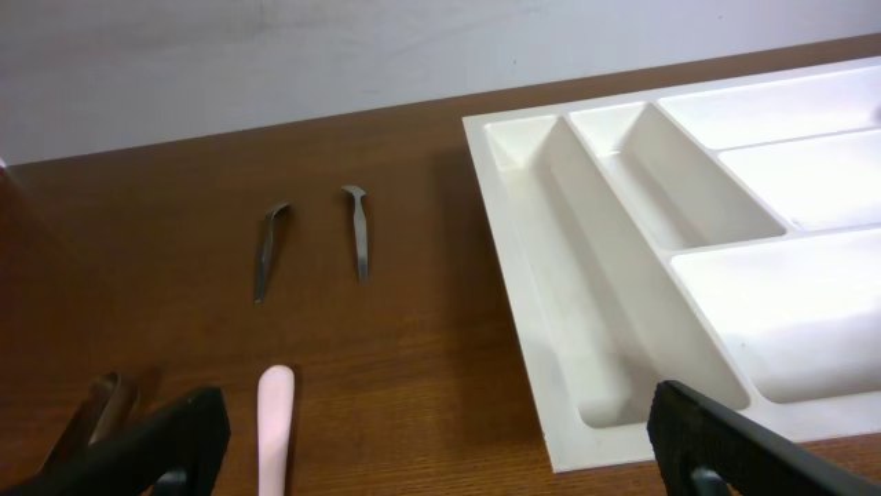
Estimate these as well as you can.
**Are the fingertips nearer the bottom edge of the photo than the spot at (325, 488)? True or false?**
False.

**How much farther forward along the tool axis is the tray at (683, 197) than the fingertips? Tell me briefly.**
Looks like 10.5in.

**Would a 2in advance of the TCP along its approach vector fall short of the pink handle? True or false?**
true

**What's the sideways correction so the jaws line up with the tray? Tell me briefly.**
For the tray: 7.6in right.

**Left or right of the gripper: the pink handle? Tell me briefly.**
Left, I think.

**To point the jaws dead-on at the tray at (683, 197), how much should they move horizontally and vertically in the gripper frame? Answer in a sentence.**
Shift 7.6in right and 1.9in down.

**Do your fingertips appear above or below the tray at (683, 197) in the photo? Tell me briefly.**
In the photo, the fingertips are below the tray at (683, 197).

